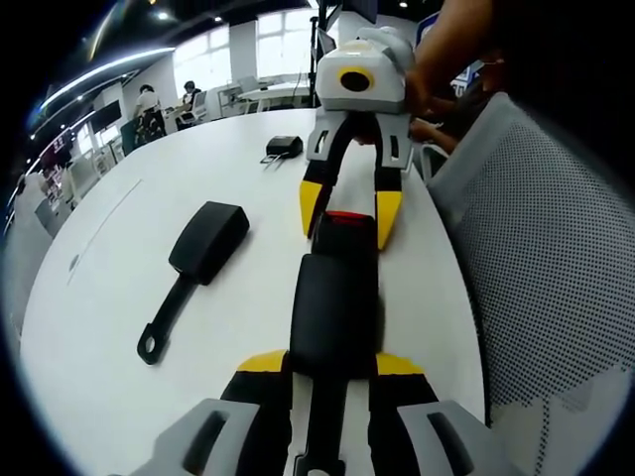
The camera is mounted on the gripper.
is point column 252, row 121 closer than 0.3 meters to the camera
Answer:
No
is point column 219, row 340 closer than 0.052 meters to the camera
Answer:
No
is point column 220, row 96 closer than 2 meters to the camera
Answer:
No
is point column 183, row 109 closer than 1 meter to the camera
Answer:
No
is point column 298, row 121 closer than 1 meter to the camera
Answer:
Yes
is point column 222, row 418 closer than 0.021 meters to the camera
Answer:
No
